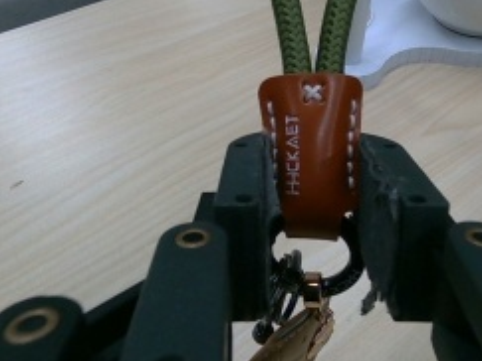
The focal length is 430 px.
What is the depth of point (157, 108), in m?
0.34
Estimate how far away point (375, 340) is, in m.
0.21
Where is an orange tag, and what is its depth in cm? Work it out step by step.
Pixel: (310, 104)
Edge pixels: (310, 74), (310, 237)
Span in pixels = 237 − 74 = 163 px
Physical span ≈ 3.6 cm
Distance = focal length × physical span ÷ span in pixels = 430 × 3.6 ÷ 163 = 9.5 cm
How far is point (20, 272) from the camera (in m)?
0.24
